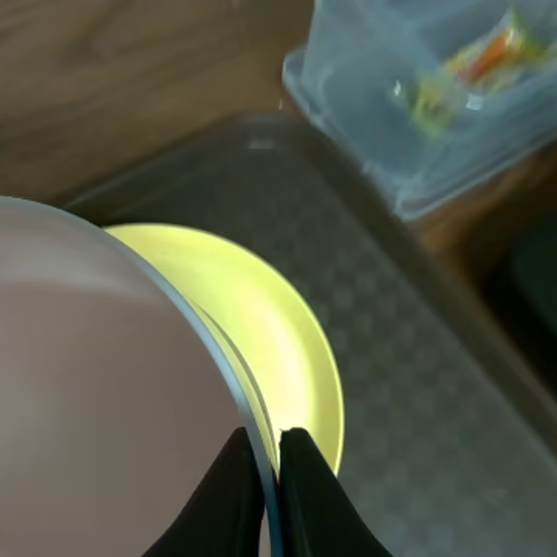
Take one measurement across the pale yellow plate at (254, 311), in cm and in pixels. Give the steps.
Physical size ≈ 14.0 cm
Edge pixels: (177, 226), (341, 456)
Size in pixels = √((341 - 177)² + (456 - 226)²) = 282 px
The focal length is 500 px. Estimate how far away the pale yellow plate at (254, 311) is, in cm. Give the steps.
Distance from the camera = focal length · physical size / size in pixels = 500 · 14.0 / 282 = 24.8 cm
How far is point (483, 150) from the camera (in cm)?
32.2
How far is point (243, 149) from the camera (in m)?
0.309
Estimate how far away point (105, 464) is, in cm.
12.5
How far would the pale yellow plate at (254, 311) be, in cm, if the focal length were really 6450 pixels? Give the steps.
Distance from the camera = focal length · physical size / size in pixels = 6450 · 14.0 / 282 = 320.2 cm
